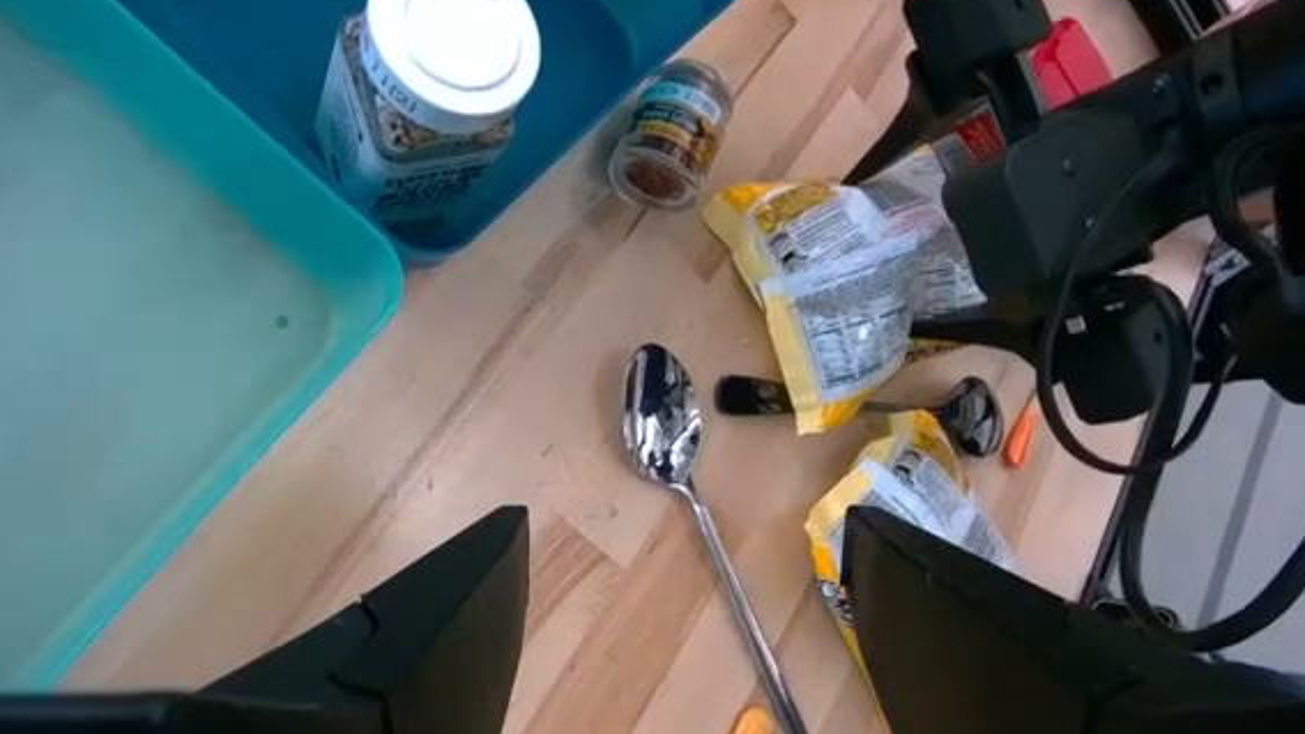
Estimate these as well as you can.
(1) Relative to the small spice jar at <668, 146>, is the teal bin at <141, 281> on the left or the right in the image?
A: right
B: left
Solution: B: left
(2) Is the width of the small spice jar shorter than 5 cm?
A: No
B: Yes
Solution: B: Yes
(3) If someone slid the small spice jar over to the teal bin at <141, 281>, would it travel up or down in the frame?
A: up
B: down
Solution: B: down
